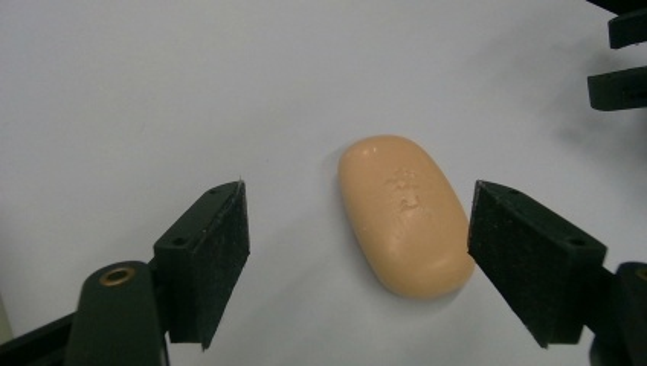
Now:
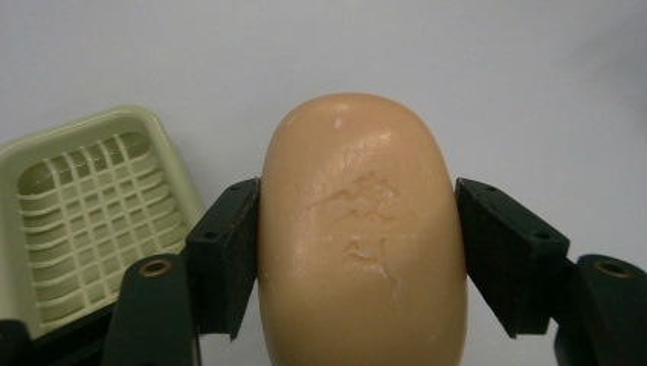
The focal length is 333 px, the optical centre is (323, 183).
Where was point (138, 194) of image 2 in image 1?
out of view
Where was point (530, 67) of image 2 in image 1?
[425, 77]
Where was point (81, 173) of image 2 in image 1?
out of view
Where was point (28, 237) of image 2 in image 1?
out of view
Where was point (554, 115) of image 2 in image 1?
[451, 128]
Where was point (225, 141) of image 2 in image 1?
[48, 206]
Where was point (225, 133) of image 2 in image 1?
[50, 196]
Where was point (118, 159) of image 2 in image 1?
out of view
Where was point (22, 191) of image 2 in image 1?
out of view
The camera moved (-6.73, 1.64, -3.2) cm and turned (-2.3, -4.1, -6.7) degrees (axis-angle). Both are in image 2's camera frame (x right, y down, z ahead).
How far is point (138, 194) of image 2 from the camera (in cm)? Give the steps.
Same point in image 1: out of view, so can't triangulate
Estimated depth ≈ 17.3 cm
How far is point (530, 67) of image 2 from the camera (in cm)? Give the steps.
Same point in image 1: (425, 77)
Lens distortion: small
Corrected for the turn = (425, 77) rotated by (2.3, 4.1, 6.7) degrees = (466, 74)
Shift in x = 466 - 530 = -64 px
Pixels from centre = 466 - 323 = 143 px
Depth = (focal length · move right - pixels from centre · move ahead) / shift = (333 · (-6.73) - 143 · (-3.2)) / (-64) = (-2241.09 - (-457.6)) / (-64) = -1783.49 / (-64) = 27.9 cm
